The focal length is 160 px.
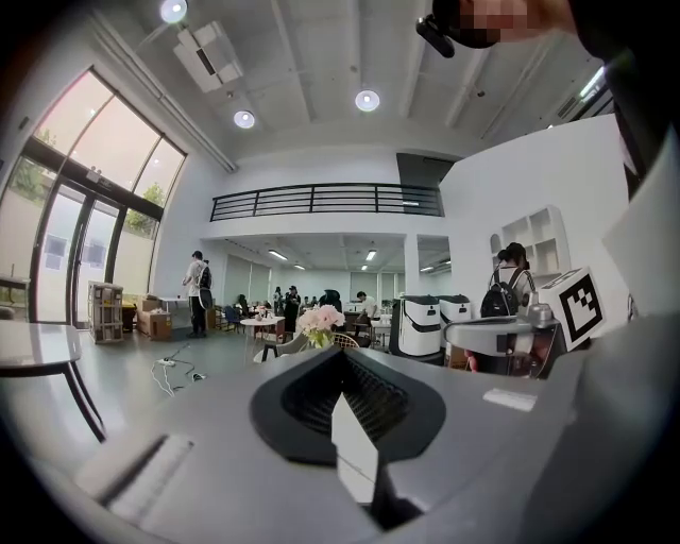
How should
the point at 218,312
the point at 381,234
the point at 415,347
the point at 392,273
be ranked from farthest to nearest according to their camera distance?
the point at 392,273 → the point at 218,312 → the point at 381,234 → the point at 415,347

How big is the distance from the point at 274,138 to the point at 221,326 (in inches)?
237.55

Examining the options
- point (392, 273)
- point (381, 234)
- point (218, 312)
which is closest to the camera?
point (381, 234)

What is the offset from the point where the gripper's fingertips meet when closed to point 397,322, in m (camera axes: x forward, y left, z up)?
(2.290, -0.925, -0.784)

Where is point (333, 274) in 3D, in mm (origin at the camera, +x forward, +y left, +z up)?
(6799, 259, -202)

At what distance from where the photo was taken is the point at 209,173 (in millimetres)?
3495

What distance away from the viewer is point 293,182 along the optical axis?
3.794m

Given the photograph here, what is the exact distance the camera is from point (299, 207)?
12.045 feet

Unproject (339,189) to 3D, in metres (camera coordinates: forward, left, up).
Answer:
(3.650, -0.007, 1.948)

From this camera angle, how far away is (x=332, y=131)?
3.628 m

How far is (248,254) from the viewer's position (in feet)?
18.675

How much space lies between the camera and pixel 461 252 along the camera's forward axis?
2.601 meters

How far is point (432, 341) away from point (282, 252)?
17.306 ft

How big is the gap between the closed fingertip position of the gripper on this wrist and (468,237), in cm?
330.8

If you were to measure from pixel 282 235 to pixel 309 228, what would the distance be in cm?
69.6

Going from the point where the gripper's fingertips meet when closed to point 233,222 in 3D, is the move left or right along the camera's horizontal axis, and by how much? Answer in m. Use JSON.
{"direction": "left", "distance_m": 2.744}

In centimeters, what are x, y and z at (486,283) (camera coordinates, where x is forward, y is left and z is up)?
(192.8, -222.3, -20.1)

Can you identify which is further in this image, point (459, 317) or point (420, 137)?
point (420, 137)

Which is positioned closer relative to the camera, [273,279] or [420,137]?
[420,137]

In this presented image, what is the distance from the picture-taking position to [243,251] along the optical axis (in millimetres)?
5452

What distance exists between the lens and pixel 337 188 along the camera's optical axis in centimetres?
365.8

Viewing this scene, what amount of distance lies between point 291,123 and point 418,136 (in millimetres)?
3571

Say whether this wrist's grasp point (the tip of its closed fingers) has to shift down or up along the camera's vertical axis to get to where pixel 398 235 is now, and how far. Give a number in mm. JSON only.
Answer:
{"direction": "up", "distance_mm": 798}

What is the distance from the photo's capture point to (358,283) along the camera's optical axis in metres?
6.633

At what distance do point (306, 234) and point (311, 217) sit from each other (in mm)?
394

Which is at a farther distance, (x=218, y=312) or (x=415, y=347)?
(x=218, y=312)

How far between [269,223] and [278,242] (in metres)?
1.278
